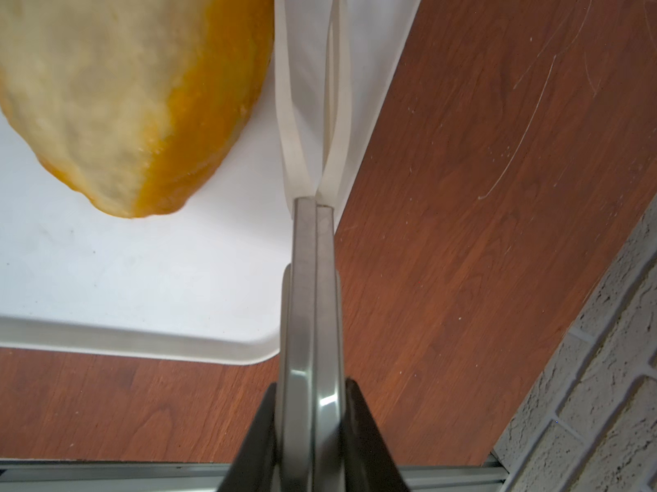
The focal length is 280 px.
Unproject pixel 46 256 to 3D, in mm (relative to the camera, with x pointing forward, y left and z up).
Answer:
(131, 141, -5)

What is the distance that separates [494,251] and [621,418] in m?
0.30

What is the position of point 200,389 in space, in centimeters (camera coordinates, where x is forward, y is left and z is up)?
(19.3, 9.1, -9.5)

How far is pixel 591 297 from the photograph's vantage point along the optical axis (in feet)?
1.36

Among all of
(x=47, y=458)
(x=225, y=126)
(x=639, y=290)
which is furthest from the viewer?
(x=639, y=290)

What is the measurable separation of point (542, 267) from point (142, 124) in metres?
0.37

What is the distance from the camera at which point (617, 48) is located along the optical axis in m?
0.25

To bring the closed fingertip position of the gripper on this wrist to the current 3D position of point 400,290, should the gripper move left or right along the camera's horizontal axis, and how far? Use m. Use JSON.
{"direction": "right", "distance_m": 0.064}

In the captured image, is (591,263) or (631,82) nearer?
(631,82)

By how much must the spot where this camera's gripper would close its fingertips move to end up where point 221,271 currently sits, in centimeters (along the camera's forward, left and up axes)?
(7.3, 6.2, 3.4)

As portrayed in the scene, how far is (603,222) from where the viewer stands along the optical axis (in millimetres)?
326

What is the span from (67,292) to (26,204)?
1.78 inches

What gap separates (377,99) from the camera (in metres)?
0.17

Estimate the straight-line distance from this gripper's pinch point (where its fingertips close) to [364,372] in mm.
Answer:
171

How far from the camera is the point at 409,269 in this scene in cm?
23.4

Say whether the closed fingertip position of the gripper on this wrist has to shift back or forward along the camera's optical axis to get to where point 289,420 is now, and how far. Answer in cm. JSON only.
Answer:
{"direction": "back", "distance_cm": 4.1}

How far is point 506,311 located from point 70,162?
14.39 inches

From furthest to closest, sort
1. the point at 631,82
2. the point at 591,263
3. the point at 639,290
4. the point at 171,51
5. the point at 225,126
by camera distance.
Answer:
1. the point at 639,290
2. the point at 591,263
3. the point at 631,82
4. the point at 225,126
5. the point at 171,51

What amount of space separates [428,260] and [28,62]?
0.798ft

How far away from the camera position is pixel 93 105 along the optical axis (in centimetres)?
7.5

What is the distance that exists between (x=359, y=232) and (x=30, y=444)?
240 mm

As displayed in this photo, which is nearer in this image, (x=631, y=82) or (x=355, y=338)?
(x=355, y=338)

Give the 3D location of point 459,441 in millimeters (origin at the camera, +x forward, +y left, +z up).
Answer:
(360, -163, -228)

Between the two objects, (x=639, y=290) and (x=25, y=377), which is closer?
(x=25, y=377)

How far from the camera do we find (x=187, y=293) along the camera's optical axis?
0.541 ft

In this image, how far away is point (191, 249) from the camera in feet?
0.52

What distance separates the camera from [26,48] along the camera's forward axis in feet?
0.23
